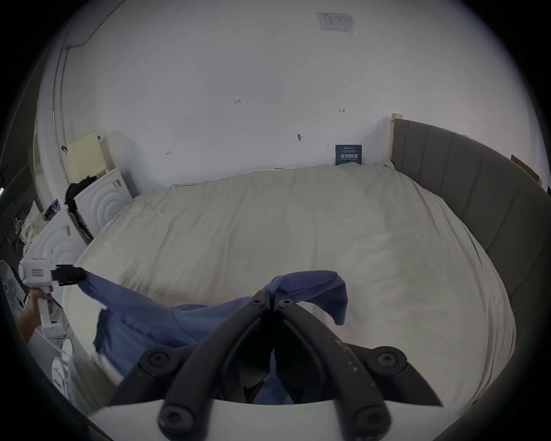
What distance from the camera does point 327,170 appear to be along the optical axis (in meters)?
0.832

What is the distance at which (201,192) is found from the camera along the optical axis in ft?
2.789

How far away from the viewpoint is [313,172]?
836mm

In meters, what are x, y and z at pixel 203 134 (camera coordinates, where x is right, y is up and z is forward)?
(-0.487, 0.583, 0.936)

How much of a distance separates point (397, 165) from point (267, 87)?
2.845 ft

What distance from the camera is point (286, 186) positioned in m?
0.724

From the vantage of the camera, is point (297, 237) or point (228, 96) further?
point (228, 96)

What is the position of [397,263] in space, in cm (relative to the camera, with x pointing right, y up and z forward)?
(28.3, -9.8, 30.4)

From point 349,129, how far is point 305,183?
0.509 m

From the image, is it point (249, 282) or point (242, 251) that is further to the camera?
point (242, 251)

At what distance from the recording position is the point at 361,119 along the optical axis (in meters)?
0.781

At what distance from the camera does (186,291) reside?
0.338 meters

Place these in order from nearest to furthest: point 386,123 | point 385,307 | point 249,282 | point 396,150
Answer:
point 385,307
point 249,282
point 396,150
point 386,123

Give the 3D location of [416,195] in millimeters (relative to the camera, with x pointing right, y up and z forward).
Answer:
(550, 101, 474)

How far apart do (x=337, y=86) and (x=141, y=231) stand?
128.9 cm

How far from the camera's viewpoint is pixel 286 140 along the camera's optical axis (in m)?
0.927

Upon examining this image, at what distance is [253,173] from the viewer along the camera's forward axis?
0.966m

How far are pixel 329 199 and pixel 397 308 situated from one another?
0.425 metres

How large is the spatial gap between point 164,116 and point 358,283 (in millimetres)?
1446

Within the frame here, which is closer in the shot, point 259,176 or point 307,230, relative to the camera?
point 307,230

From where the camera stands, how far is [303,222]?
19.22 inches

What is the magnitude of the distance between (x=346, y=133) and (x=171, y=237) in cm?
106.7

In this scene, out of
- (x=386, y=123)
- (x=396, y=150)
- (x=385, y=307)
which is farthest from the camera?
(x=386, y=123)
